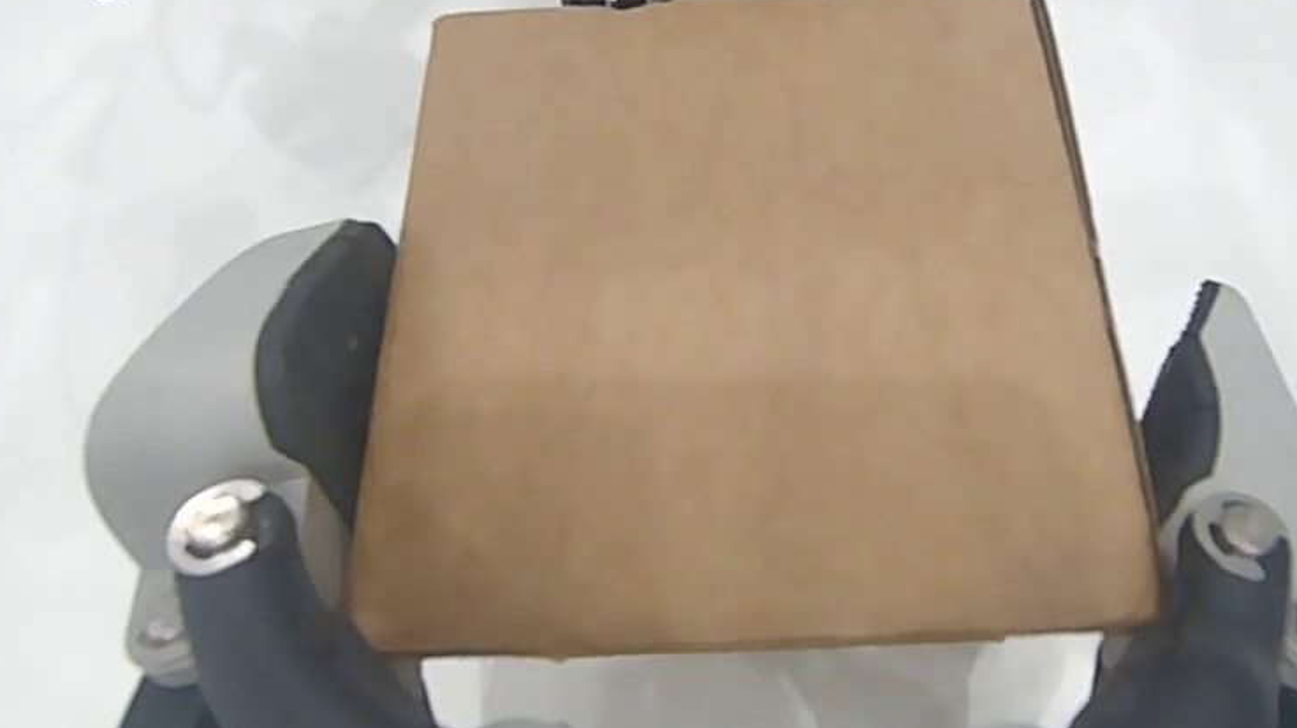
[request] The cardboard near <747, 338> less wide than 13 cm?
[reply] yes
